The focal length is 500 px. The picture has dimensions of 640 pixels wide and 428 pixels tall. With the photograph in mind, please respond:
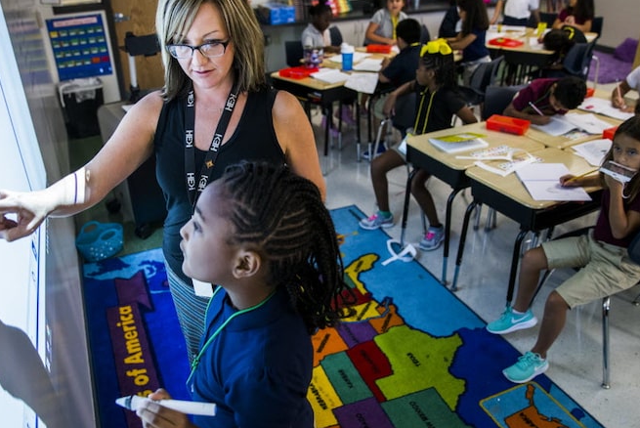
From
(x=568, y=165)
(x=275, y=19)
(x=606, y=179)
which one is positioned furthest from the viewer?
(x=275, y=19)

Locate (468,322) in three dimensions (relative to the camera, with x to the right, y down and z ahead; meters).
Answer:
(0.77, 0.57, 2.65)

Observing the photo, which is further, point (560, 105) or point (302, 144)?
point (560, 105)

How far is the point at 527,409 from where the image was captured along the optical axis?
84.8 inches

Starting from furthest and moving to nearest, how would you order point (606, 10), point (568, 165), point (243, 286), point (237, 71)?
point (606, 10) > point (568, 165) > point (237, 71) > point (243, 286)

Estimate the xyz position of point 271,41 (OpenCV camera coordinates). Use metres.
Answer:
(-0.60, -2.10, 6.14)

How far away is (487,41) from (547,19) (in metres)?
2.38

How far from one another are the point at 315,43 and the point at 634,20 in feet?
17.5

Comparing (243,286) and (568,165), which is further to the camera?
(568,165)

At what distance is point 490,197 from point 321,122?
3230 millimetres

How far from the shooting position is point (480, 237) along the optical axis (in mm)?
3415

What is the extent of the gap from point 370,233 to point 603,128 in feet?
4.89

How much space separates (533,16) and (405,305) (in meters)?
5.31

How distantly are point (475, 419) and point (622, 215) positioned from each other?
102 cm

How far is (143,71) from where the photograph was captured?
5185mm

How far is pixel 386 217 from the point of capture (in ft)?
11.6

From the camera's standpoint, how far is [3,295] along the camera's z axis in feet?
2.72

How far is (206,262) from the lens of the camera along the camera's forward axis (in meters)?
0.87

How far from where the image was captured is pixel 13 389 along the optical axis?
791 millimetres

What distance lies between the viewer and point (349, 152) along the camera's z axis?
4.76m

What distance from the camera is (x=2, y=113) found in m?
1.20

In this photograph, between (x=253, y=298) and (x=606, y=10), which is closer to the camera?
(x=253, y=298)

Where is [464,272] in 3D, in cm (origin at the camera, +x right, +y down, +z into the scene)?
(86, 35, 306)
